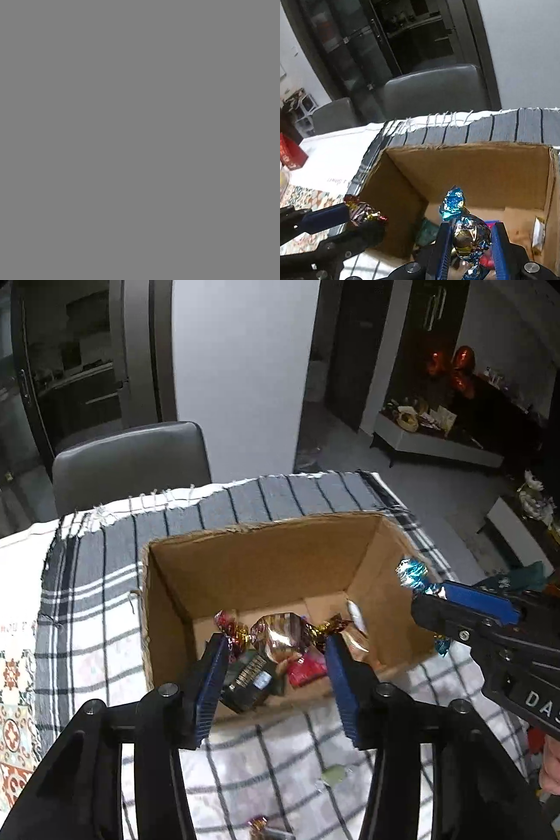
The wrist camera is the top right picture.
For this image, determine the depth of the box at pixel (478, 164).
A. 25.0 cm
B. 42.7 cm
A

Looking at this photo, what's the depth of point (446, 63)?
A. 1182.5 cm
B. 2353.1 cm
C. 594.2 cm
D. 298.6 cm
D

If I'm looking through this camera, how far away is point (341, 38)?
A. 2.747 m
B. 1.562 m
B

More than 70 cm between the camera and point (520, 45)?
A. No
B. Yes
B

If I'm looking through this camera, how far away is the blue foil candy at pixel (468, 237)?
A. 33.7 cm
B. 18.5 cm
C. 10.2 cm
C

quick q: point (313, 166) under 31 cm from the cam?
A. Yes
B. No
B

